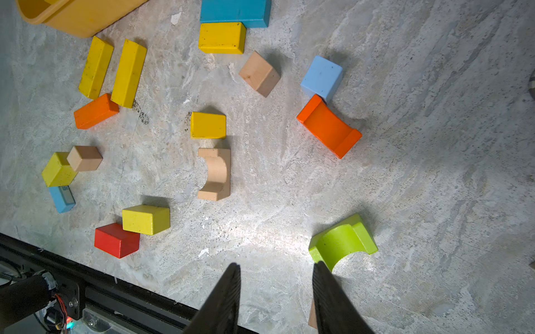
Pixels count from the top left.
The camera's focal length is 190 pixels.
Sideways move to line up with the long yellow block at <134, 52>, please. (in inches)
Left 8.0 inches
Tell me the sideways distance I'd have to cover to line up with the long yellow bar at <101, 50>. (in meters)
Left 0.271 meters
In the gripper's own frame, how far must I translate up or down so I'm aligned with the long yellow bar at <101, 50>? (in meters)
Up 0.107 meters
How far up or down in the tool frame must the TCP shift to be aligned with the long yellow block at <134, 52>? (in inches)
Up 4.1 inches
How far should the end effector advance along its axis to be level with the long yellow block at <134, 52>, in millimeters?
Approx. 251 millimeters
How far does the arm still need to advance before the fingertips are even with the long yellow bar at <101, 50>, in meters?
Approx. 0.276 meters
